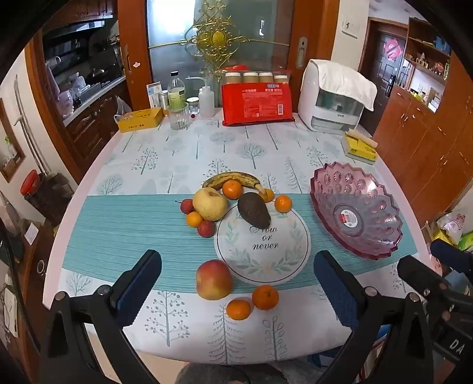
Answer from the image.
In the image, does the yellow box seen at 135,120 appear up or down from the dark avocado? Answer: Up.
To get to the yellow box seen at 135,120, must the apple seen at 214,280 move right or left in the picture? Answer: Left.
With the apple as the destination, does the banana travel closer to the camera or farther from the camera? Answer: Closer.
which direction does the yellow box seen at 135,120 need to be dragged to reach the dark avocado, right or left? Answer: Right.
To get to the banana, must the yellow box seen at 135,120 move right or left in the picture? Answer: Right.
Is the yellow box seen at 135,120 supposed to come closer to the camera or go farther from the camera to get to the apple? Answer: Closer.
